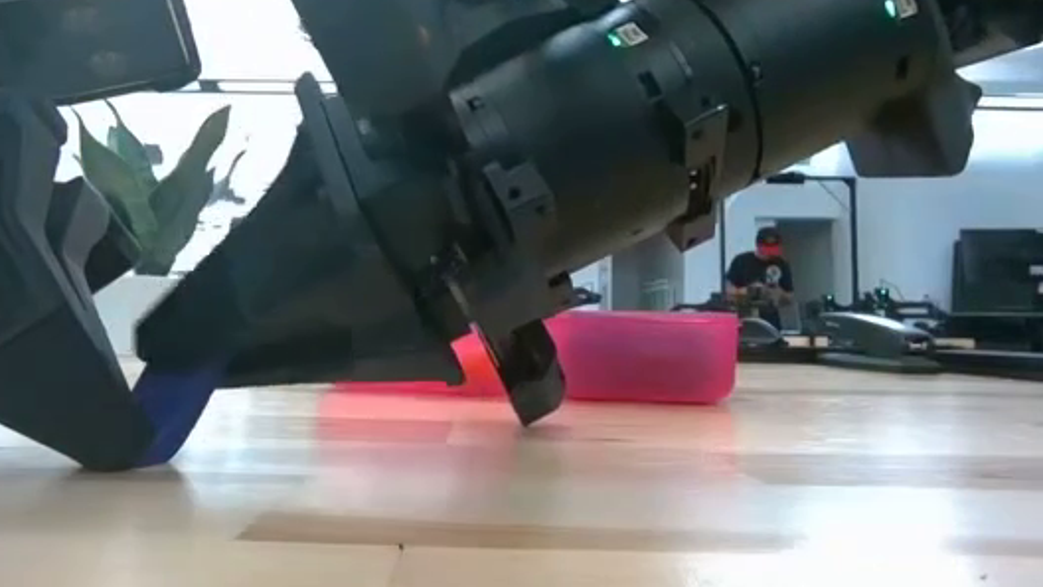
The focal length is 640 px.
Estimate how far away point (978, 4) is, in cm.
16.9
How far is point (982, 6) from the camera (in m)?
0.169
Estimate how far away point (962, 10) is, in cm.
17.3
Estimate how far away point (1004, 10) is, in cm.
17.3
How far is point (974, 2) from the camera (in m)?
0.170
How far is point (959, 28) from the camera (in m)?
0.177
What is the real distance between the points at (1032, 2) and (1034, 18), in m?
0.005
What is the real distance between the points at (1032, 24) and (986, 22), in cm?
2.0
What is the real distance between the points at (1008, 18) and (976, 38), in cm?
0.8
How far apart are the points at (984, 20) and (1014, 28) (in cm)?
1.1
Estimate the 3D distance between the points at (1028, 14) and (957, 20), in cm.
2.2
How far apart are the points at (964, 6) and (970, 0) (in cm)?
0.2
